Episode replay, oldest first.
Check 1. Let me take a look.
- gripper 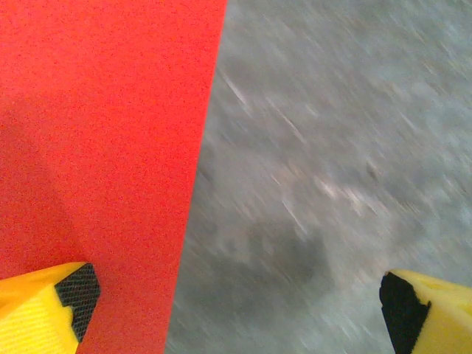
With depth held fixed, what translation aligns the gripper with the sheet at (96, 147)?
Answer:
Left by 1.8 inches, up by 1.6 inches.
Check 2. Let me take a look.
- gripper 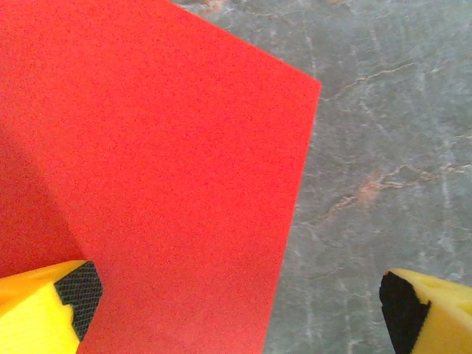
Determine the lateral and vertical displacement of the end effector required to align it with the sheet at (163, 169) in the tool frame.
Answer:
Left by 1.0 inches, up by 1.2 inches.
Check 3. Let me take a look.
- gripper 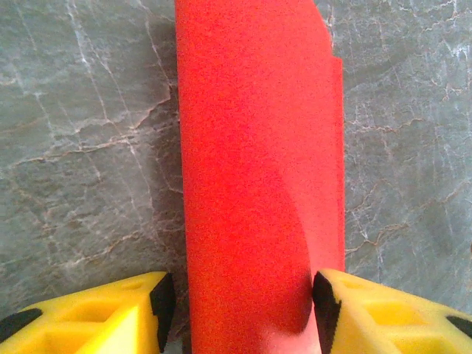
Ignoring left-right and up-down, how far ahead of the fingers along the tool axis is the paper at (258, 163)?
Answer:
Approximately 0.4 inches.
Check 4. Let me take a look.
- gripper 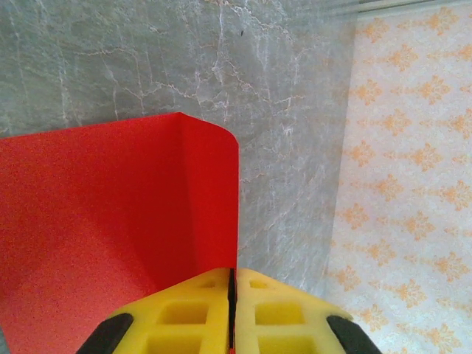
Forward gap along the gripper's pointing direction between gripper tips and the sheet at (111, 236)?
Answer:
Approximately 1.0 inches.
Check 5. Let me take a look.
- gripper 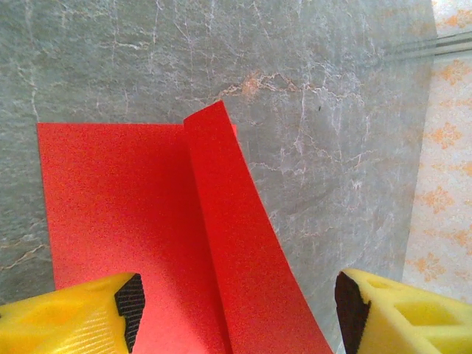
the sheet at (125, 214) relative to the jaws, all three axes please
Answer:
Left by 1.7 inches, up by 0.4 inches, forward by 1.0 inches.
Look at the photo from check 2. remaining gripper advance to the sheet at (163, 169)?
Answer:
Approximately 1.0 inches.
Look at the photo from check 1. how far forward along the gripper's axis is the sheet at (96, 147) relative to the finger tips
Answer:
Approximately 0.7 inches.
